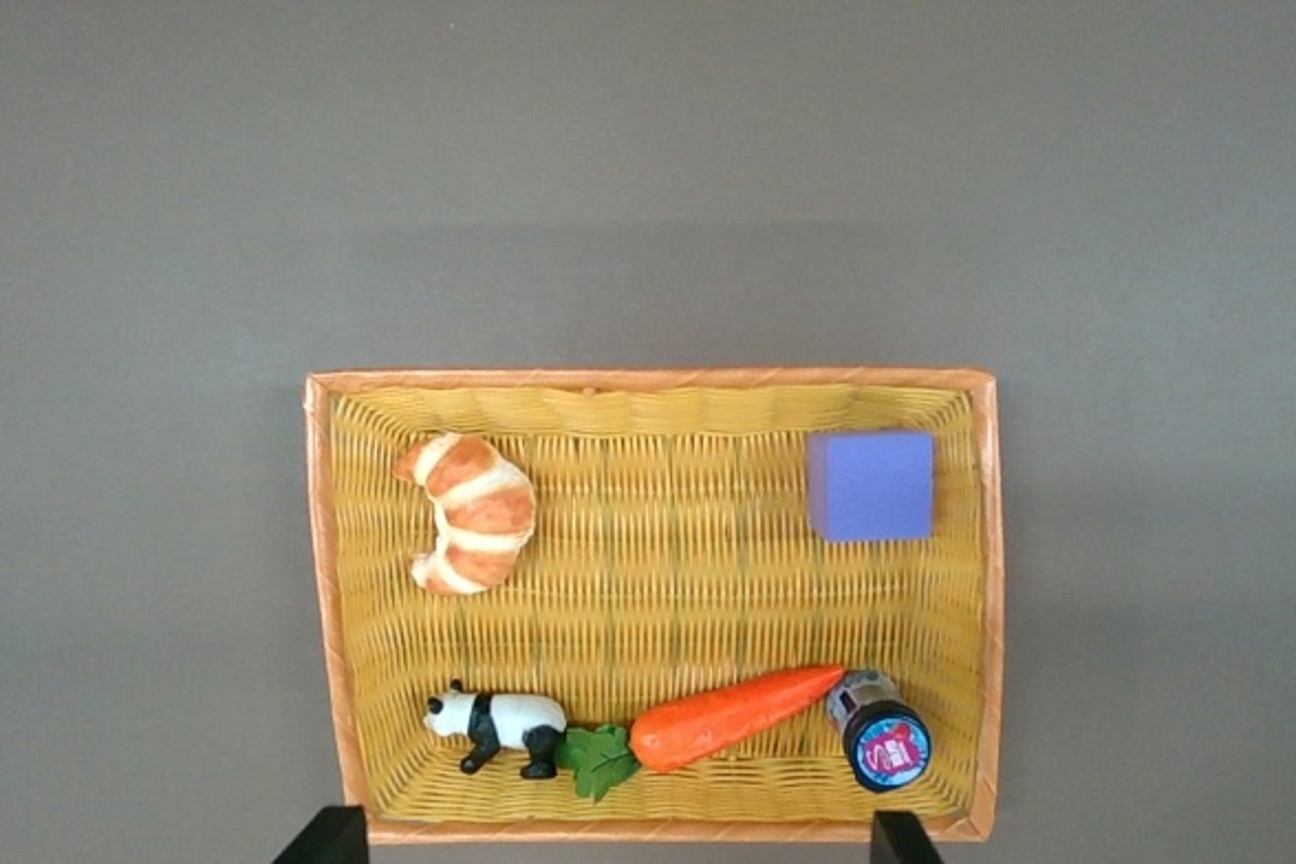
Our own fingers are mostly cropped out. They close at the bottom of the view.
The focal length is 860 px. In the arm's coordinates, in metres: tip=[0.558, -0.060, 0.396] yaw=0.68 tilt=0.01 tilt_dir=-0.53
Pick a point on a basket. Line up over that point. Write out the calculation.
Basket: at (673, 574)
Where the gripper would land: (655, 575)
Gap right in the image ~ 0.011 m
Gap up in the image ~ 0.000 m
Image right, in the arm's axes = (cos(yaw), sin(yaw)) = (cos(0.68), sin(0.68)) = (0.778, 0.629)
Image up, in the arm's axes = (-sin(yaw), cos(yaw)) = (-0.629, 0.778)
Move = gap right * image right + gap up * image up = 0.011 * (0.778, 0.629) + 0.000 * (-0.629, 0.778) = (0.009, 0.007) m
New position = tip + move = (0.558, -0.060) + (0.009, 0.007) = (0.567, -0.053) m
Length of the move = sqrt(0.009**2 + 0.007**2) = 0.011 m
Lined up to begin with (within 0.02 m)? 0.011 < 0.02, so yes
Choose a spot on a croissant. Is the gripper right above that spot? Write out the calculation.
Croissant: at (481, 494)
Where the gripper would land: (655, 575)
Gap right in the image ~ -0.100 m
Gap up in the image ~ 0.056 m
Image right, in the arm's axes = (cos(yaw), sin(yaw)) = (cos(0.68), sin(0.68)) = (0.778, 0.629)
Image up, in the arm's axes = (-sin(yaw), cos(yaw)) = (-0.629, 0.778)
Move = gap right * image right + gap up * image up = -0.100 * (0.778, 0.629) + 0.056 * (-0.629, 0.778) = (-0.113, -0.019) m
New position = tip + move = (0.558, -0.060) + (-0.113, -0.019) = (0.445, -0.079) m
Length of the move = sqrt((-0.113)**2 + (-0.019)**2) = 0.115 m
Lined up (within 0.02 m)? 0.115 >= 0.02, so no
